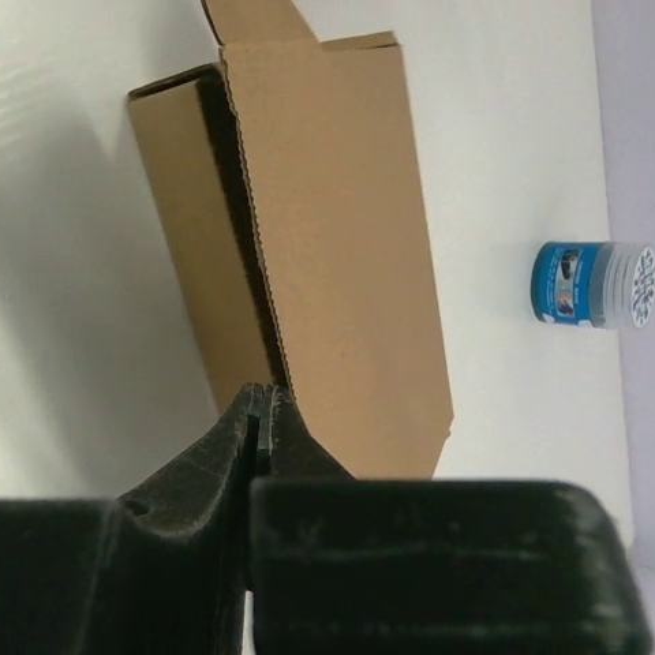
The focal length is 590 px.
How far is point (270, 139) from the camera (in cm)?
15.7
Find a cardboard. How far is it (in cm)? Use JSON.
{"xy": [276, 139], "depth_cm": 15.9}
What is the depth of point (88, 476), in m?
0.21
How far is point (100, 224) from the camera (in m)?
0.20
